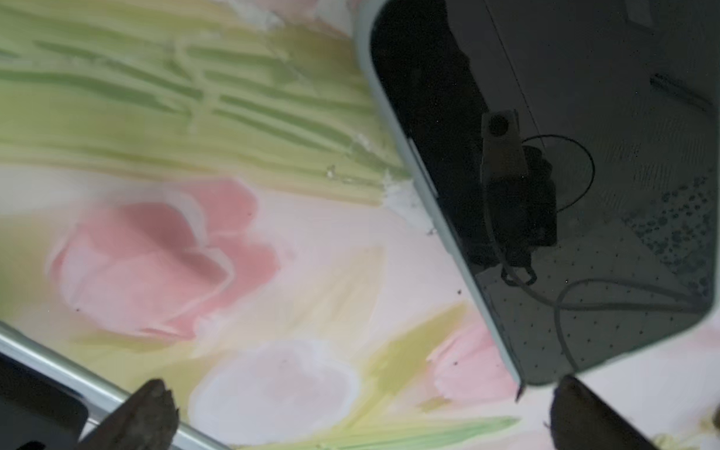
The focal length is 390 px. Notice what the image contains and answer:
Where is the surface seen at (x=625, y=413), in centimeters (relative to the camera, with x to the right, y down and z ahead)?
(12.5, 8.2, 19.6)

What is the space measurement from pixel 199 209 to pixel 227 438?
11.0 cm

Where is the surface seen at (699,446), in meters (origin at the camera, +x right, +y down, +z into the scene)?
(0.183, 0.110, 0.226)

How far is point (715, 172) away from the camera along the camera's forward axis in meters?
0.102

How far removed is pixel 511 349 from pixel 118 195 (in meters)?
0.129

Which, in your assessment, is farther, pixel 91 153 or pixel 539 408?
pixel 539 408

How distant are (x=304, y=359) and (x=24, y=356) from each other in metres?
0.090

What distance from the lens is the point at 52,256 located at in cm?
11.3

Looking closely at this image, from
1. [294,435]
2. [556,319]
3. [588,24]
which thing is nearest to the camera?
[588,24]

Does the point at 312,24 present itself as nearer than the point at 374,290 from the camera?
Yes

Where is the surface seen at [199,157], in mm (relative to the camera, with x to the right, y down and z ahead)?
(-41, -16, 99)

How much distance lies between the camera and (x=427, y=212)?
0.109 m

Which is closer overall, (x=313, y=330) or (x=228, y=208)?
(x=228, y=208)

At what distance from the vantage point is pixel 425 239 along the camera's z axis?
0.397ft

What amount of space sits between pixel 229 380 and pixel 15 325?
0.225ft

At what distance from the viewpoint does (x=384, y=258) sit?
12.5 cm

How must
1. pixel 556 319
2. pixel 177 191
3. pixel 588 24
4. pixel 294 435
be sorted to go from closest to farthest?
pixel 588 24 < pixel 177 191 < pixel 556 319 < pixel 294 435

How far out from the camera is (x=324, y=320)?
139mm

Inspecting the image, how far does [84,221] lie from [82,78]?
0.127 feet

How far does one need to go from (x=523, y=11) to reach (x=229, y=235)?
9.1 centimetres

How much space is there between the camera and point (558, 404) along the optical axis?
0.324ft

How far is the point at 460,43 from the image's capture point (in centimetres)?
8.0

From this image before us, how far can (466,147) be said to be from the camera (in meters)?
0.094
